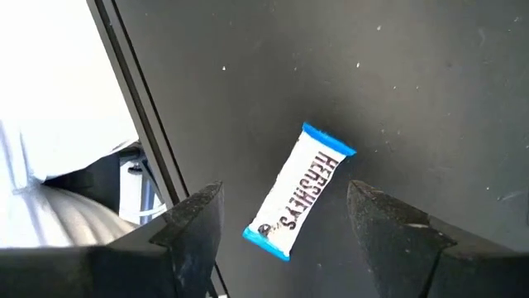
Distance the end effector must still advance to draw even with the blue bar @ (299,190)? I'd say 4.1 cm.
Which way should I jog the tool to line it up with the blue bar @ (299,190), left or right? I'd say right.
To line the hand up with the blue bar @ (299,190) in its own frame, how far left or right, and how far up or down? You'd move 1.0 cm right and 2.2 cm down.
